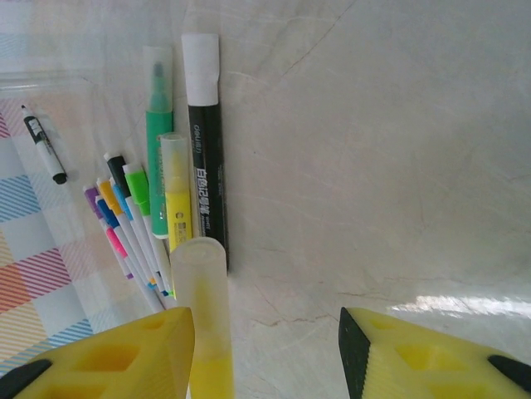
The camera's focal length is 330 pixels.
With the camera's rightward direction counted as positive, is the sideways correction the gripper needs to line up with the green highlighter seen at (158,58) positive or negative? negative
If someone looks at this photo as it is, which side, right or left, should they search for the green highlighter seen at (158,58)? left
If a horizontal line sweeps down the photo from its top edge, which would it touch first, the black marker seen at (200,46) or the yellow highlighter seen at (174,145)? the black marker
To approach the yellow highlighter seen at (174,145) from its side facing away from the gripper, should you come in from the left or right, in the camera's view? left
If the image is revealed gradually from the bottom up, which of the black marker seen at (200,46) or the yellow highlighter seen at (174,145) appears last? the black marker
